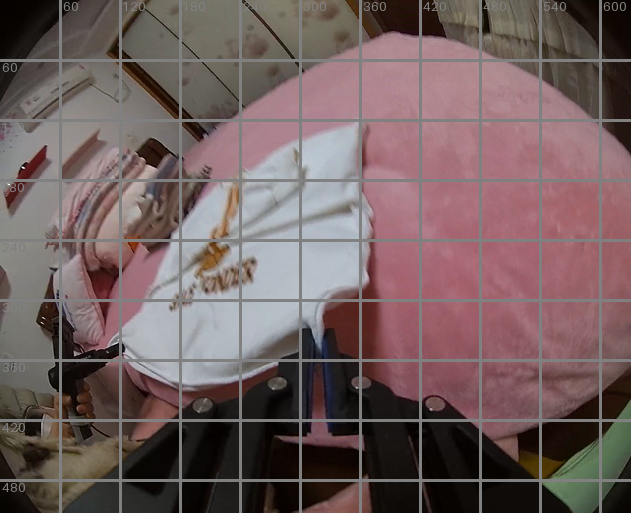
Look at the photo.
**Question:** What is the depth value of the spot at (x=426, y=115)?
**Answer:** In this image, the depth of the spot at (x=426, y=115) is roughly 0.251 m.

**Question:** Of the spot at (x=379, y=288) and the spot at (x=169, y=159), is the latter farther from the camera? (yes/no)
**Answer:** Yes.

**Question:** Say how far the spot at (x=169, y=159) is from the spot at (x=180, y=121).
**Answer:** The actual distance between the spot at (x=169, y=159) and the spot at (x=180, y=121) is close to 2.148 m.

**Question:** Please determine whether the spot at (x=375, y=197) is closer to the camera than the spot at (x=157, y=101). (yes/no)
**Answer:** Yes.

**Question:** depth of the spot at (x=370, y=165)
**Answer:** The distance between the lens and the spot at (x=370, y=165) is 0.266 m.

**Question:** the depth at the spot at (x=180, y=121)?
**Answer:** The estimated depth of the spot at (x=180, y=121) from the camera is 1.927 m.

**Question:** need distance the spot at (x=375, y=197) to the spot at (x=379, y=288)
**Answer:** Straight-line distance, the spot at (x=375, y=197) to the spot at (x=379, y=288): 0.103 m.

